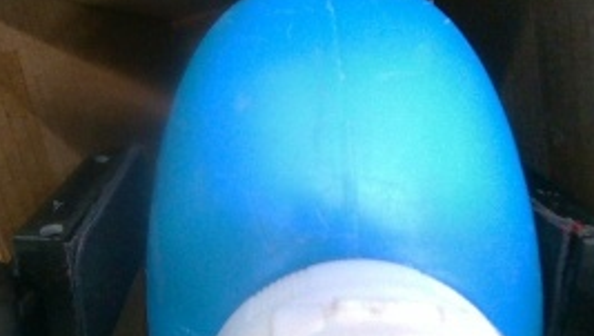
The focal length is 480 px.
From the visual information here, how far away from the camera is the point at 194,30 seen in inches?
7.60

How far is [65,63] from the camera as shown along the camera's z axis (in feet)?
0.332

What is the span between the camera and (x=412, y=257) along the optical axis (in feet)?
0.218

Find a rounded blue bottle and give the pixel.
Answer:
(334, 132)

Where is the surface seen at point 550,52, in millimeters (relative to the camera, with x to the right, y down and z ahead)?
(43, -20, 87)

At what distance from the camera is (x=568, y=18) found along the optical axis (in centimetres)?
7.9

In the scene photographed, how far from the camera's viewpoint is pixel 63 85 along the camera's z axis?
9.9 centimetres

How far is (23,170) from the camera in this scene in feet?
0.234

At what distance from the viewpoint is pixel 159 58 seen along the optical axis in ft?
0.538

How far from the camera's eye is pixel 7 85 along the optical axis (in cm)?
8.0

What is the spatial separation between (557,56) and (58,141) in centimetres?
8.7

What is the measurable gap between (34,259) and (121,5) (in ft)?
0.275

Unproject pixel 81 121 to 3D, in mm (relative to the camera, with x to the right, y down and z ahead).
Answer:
(-43, -9, 93)
